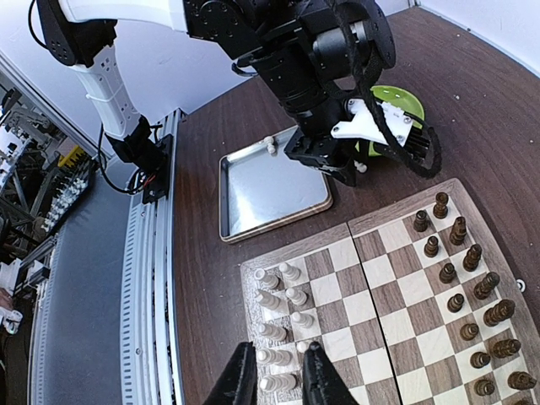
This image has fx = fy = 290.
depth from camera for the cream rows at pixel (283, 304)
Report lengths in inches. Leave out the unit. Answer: 11.8
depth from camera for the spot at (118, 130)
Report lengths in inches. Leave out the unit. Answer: 18.1
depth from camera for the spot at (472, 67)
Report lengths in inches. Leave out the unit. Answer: 15.2
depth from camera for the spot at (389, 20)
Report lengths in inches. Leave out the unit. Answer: 22.3
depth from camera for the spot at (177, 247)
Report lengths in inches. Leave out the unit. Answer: 17.9
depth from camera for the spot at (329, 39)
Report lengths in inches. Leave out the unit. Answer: 7.6
